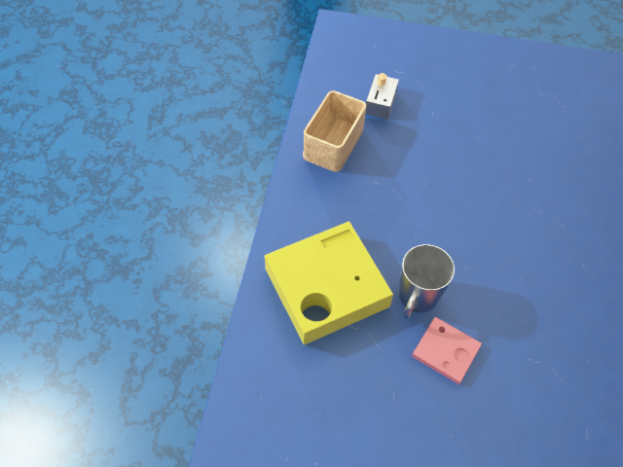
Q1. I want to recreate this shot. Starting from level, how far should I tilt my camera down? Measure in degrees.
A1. 59 degrees

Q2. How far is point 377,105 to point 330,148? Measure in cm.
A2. 17 centimetres

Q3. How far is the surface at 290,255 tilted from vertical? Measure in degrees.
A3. 90 degrees

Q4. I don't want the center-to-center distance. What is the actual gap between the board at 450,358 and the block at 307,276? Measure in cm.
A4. 7 centimetres

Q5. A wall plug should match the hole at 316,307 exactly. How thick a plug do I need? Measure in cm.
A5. 5 centimetres

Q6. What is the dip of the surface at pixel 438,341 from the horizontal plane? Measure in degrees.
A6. 0 degrees

